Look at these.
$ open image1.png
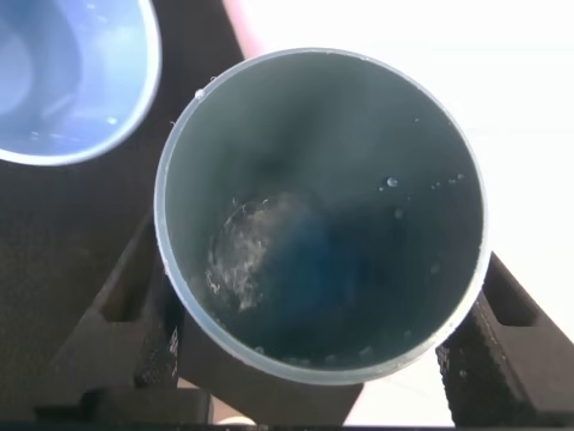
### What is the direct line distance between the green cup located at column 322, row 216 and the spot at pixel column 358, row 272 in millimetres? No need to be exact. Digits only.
23

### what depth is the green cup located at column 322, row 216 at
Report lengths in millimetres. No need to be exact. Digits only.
138

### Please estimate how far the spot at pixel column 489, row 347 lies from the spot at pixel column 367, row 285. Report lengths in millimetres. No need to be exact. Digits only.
51

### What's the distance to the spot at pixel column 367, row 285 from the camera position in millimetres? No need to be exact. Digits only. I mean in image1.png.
126

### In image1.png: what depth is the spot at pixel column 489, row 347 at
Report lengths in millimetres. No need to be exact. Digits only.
77

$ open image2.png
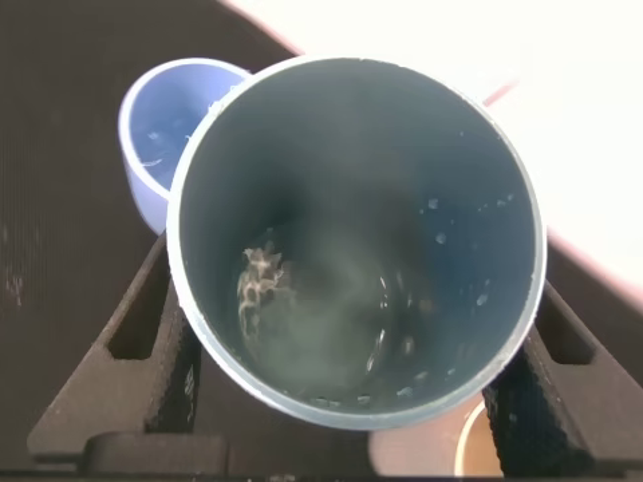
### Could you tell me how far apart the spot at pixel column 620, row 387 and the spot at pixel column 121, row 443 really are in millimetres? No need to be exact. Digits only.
90

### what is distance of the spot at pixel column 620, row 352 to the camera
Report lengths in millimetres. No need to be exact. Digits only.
424

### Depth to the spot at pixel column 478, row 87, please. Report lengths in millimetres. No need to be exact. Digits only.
357

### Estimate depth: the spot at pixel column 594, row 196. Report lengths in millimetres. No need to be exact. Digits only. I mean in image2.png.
398

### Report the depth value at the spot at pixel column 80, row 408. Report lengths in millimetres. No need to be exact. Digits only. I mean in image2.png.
72

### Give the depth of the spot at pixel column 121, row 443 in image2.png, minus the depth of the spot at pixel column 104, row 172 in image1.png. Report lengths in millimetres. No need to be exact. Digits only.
-167

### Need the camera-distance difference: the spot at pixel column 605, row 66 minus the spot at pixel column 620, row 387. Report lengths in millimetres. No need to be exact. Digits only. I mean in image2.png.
238

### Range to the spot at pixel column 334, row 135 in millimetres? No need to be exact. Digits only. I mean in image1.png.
110

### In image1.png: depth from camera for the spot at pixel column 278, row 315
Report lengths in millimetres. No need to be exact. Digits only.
133

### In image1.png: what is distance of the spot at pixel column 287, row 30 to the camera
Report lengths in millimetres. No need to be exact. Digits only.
313

